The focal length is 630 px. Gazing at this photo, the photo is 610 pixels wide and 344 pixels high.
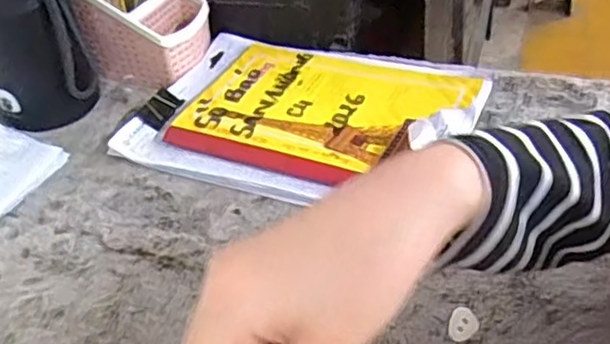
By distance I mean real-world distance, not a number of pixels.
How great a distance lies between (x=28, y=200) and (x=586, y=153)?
43.6 centimetres

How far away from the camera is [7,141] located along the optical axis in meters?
0.584

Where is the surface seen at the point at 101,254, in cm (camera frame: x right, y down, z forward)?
(-15.3, 6.2, 47.6)

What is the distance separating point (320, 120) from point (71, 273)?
0.790 ft

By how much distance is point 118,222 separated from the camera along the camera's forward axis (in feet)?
1.648

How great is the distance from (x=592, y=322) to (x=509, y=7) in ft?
6.577

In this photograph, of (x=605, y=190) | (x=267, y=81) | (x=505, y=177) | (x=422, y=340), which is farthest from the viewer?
(x=267, y=81)

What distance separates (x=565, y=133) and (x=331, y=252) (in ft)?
0.411

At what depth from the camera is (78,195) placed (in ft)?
1.739

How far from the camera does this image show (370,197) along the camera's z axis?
0.815ft

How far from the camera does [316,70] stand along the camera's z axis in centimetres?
62.9

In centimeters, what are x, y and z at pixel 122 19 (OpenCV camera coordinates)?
(-17.7, -14.8, 61.3)

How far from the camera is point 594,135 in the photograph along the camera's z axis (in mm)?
285

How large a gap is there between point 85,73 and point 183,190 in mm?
169

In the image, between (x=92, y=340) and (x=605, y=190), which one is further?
(x=92, y=340)

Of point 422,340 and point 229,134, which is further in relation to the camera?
point 229,134

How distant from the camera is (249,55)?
2.134 ft

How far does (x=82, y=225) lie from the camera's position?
0.499 metres

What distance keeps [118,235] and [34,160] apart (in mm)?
134

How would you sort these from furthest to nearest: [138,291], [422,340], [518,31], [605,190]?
[518,31] → [138,291] → [422,340] → [605,190]

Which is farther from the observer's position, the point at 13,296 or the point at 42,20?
the point at 42,20

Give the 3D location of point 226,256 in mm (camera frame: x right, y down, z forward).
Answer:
(-31, 33, 247)

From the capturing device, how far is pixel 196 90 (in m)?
0.638
